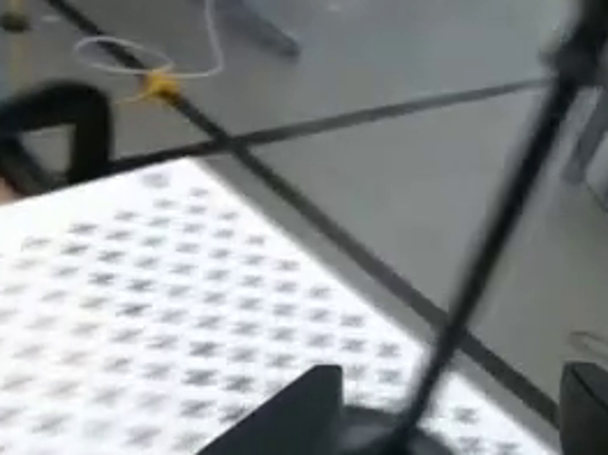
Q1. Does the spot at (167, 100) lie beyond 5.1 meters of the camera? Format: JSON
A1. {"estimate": false}

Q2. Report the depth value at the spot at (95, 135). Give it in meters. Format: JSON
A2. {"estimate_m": 0.54}

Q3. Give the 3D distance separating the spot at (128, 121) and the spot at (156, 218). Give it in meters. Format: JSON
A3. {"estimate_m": 2.01}

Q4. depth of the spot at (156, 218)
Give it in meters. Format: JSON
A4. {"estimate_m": 0.25}

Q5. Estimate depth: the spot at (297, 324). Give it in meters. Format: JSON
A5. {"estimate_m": 0.23}

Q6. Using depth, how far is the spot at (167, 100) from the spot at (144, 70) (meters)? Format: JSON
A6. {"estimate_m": 0.18}

